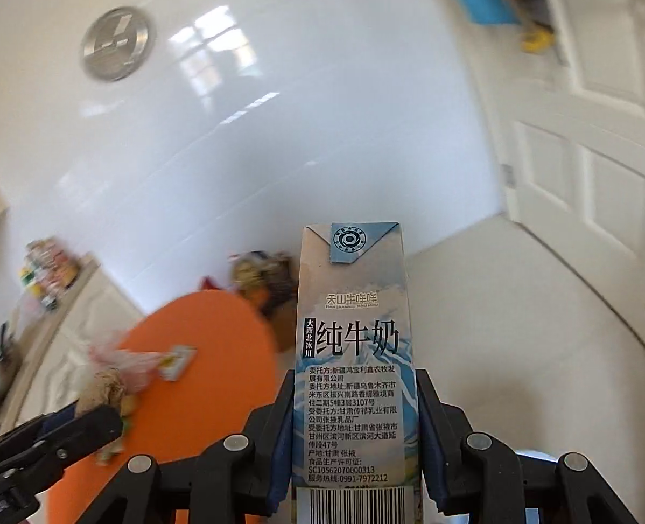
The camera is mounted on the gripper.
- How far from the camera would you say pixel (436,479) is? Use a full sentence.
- The distance from the camera to pixel (436,479) is 6.4 centimeters.
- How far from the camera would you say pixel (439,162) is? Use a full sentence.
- The distance from the camera to pixel (439,162) is 131.4 centimeters.
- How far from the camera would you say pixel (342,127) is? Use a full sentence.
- The distance from the camera to pixel (342,127) is 119.8 centimeters.
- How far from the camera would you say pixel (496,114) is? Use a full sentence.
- The distance from the camera to pixel (496,114) is 107.5 centimeters.
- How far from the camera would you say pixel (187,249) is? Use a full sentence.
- The distance from the camera to pixel (187,249) is 136.5 centimeters.
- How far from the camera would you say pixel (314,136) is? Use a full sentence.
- The distance from the camera to pixel (314,136) is 120.5 centimeters.
